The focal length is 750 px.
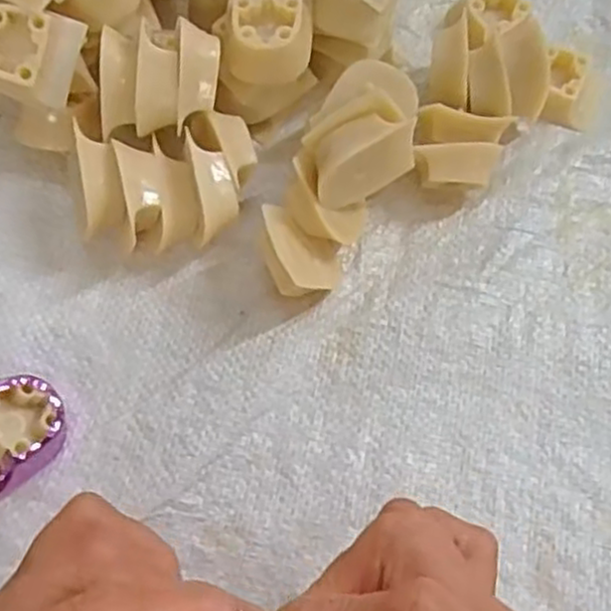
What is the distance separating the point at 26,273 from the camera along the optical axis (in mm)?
328

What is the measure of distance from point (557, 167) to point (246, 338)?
176mm

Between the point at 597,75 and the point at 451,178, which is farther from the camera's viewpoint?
the point at 597,75

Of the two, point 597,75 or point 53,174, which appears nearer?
point 53,174

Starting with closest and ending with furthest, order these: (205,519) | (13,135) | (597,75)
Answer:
(205,519), (13,135), (597,75)

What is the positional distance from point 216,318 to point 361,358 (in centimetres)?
6.7

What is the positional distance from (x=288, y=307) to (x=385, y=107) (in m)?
0.096

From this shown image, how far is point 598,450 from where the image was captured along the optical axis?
12.94 inches

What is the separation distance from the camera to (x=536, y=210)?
1.192ft

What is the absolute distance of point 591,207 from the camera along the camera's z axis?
37.0 centimetres

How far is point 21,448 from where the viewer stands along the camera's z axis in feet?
0.926

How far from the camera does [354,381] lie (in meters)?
0.331

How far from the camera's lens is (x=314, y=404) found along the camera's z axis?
0.326 meters

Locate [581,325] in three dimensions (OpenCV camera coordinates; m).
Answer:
(0.126, 0.009, 0.348)

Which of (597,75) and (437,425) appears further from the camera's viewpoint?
(597,75)

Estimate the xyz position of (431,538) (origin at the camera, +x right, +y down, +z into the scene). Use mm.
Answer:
(35, 64, 209)

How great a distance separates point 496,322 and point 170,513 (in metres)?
0.166

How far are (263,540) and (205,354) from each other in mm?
82

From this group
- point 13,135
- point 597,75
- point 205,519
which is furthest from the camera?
point 597,75

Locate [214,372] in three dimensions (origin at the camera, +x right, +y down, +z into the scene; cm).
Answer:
(-4.0, 2.9, 32.4)

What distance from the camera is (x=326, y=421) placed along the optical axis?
0.324 m

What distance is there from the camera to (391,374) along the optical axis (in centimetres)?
33.3

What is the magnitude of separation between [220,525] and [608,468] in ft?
0.545
